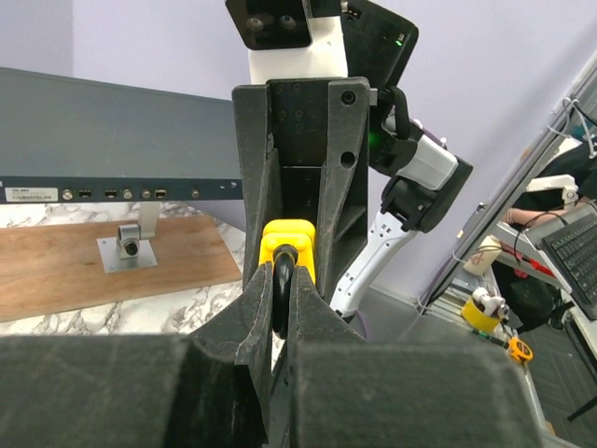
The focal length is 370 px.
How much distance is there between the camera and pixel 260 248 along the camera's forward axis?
0.618 feet

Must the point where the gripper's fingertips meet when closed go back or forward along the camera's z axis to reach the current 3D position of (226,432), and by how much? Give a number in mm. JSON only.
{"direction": "back", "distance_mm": 99}

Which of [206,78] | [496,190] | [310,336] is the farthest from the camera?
[206,78]

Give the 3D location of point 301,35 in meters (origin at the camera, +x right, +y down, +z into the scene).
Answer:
(0.000, -0.108, 0.204)

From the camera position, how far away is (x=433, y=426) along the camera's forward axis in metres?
0.03

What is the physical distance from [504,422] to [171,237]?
0.87m

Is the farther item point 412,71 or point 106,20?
point 106,20

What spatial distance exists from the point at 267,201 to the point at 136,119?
483 mm

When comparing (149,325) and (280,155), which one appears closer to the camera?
(280,155)

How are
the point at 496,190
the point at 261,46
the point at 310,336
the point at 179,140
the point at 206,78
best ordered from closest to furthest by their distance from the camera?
the point at 310,336 → the point at 261,46 → the point at 179,140 → the point at 496,190 → the point at 206,78

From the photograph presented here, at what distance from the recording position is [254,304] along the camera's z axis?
0.10 metres

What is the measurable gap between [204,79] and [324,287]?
2.559ft

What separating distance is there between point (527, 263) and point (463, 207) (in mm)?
726

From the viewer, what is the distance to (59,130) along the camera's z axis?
1.621ft

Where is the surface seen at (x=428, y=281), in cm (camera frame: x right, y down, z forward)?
(33.0, 13.7, 94.3)

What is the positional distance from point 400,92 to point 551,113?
21.59 inches

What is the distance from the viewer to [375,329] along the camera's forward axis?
0.85 meters

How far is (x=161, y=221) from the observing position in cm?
87.2

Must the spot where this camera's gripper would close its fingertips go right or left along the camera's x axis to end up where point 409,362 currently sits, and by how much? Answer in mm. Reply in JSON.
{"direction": "right", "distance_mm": 16}

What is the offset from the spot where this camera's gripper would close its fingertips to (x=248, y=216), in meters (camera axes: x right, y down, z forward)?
(-0.022, -0.026, 0.050)

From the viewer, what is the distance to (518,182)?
738 millimetres

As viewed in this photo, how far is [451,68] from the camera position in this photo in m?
0.69

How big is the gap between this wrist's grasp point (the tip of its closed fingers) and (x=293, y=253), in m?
0.01

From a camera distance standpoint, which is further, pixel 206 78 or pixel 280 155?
pixel 206 78

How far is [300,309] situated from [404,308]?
0.91m

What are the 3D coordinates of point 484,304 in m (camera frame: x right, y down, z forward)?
(0.487, 0.202, 0.962)

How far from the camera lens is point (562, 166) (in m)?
1.28
